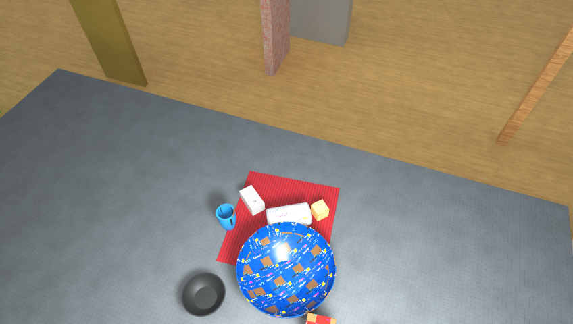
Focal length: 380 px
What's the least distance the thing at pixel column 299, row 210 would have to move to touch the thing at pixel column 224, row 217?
Approx. 8 centimeters
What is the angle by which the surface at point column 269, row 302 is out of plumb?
Approx. 51 deg
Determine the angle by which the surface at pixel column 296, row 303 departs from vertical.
Approx. 53 deg
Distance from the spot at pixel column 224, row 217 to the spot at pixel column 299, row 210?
Approx. 22 centimeters
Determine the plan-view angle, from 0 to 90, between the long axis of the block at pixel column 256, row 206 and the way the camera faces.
Approx. 32 deg
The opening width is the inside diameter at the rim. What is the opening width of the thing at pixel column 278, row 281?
Approx. 24 centimeters
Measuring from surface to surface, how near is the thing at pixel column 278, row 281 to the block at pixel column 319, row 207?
Approx. 8 centimeters
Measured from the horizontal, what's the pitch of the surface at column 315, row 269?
Approx. 38 deg
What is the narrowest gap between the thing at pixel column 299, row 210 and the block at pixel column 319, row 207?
Approx. 1 centimeter
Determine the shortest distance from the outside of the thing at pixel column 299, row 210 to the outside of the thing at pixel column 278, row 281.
Approx. 2 centimeters
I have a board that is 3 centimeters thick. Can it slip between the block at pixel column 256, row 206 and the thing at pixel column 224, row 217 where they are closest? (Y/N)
Y
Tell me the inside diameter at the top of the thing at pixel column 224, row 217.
Approx. 4 centimeters
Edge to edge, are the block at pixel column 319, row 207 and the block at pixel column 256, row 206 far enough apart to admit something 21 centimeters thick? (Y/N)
N
